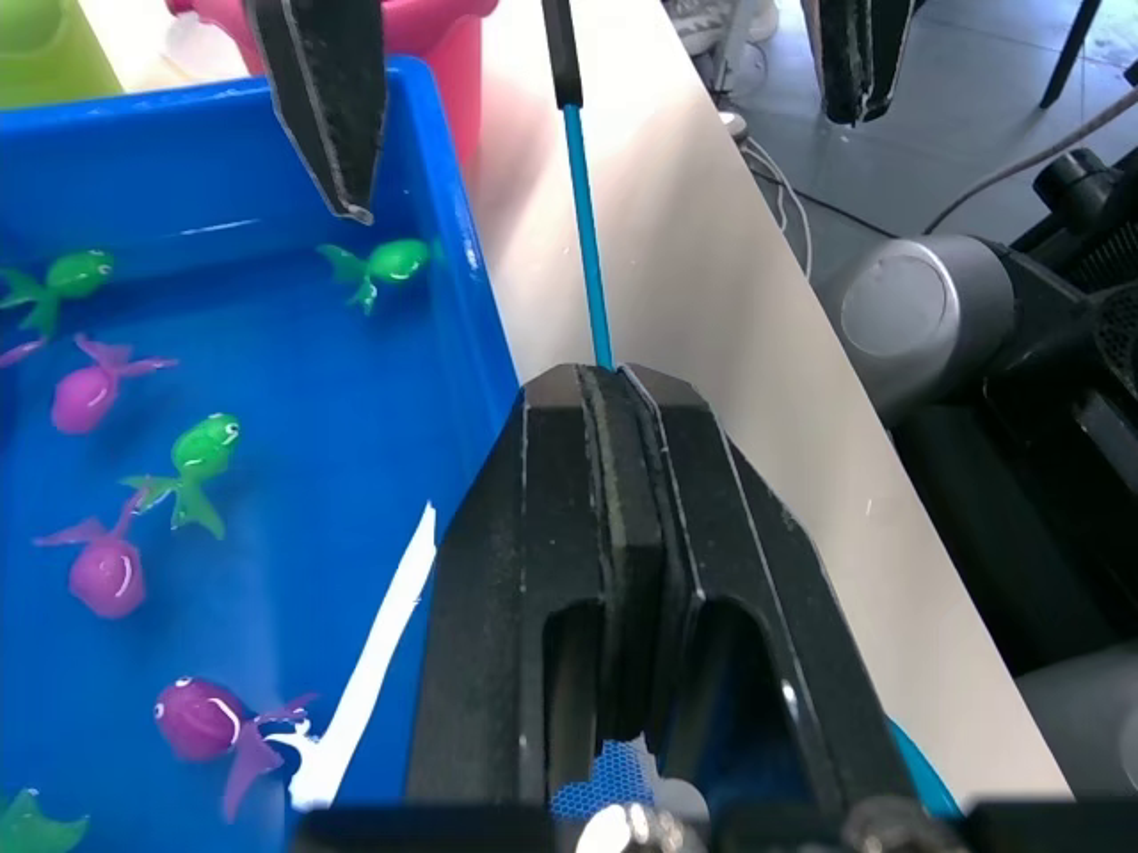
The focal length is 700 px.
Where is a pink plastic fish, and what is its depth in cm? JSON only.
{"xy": [207, 724], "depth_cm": 18.1}
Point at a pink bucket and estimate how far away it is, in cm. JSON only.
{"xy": [436, 31], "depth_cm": 25.4}
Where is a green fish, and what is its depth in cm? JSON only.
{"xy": [203, 452], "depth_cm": 22.0}
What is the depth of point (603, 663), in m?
0.060
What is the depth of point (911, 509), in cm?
25.7
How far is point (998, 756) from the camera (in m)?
0.211
